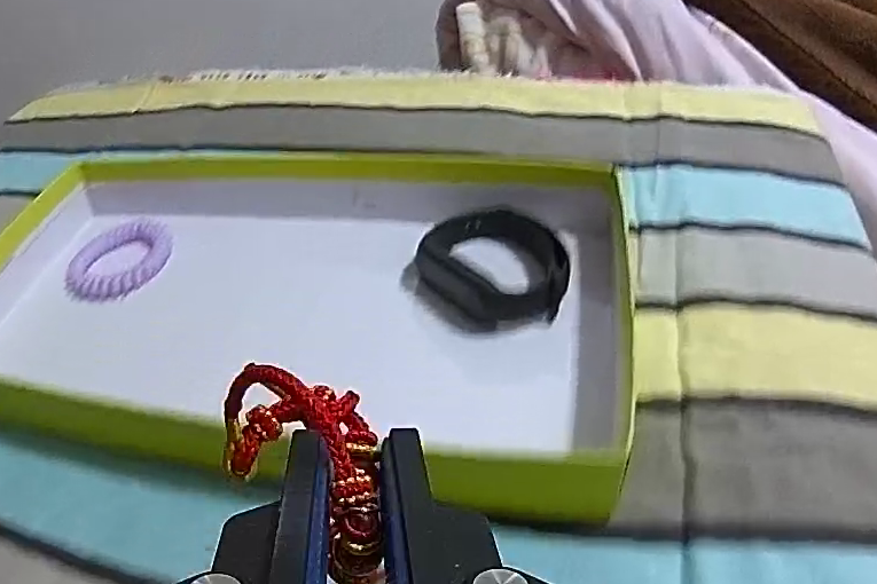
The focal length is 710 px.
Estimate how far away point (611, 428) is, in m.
0.221
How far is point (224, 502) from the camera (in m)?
0.225
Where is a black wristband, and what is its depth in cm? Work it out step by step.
Position in the image: (456, 284)
Opposite edges: (419, 282), (567, 256)
Size in pixels = √((567 − 419)² + (282 − 256)²) = 150 px
True size ≈ 6.0 cm
Depth = focal length × true size / size in pixels = 710 × 6.0 / 150 = 28.4 cm
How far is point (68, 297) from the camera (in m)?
0.324
